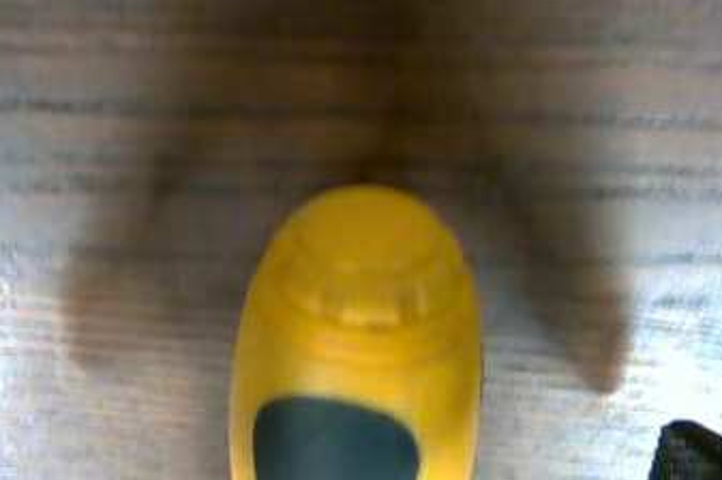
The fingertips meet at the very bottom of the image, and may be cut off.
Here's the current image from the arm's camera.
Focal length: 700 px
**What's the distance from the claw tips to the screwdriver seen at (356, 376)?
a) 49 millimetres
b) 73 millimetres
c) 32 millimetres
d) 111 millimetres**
c)

